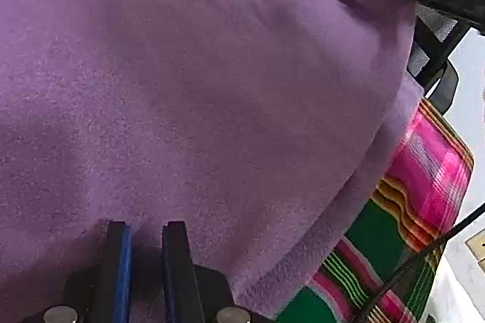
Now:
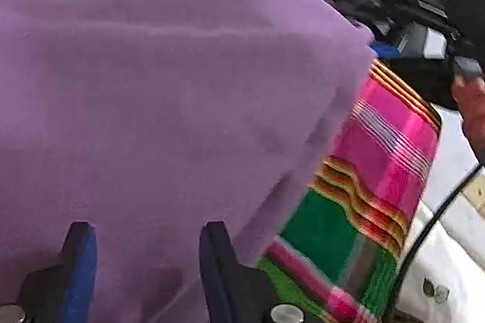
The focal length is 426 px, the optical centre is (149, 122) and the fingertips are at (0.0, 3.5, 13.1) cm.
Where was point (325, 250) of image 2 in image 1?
[380, 255]
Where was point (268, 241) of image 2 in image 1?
[335, 239]
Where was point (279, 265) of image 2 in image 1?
[346, 263]
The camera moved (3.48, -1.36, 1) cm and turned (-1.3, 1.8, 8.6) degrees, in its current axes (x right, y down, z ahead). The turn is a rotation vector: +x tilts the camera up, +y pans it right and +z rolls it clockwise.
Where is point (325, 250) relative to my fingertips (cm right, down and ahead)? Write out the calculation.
Same point in image 1: (380, 255)
Lens distortion: too large to triangulate
Depth ≈ 16.9 cm
Right of the camera ≈ 7.7 cm
Down from the camera ≈ 5.6 cm
From the fingertips = (right, down, depth) − fingertips = (7.7, 5.6, 16.9) − (0.0, 3.5, 13.1) = (7.7, 2.1, 3.8) cm
Would closing now pinch that exact spot? no
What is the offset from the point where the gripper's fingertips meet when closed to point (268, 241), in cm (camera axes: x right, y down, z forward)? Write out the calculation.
Same point in image 1: (335, 239)
Lens distortion: too large to triangulate
Depth ≈ 16.0 cm
Right of the camera ≈ 4.7 cm
Down from the camera ≈ 4.7 cm
From the fingertips = (right, down, depth) − fingertips = (4.7, 4.7, 16.0) − (0.0, 3.5, 13.1) = (4.7, 1.2, 2.9) cm
Would closing now pinch that exact spot? no
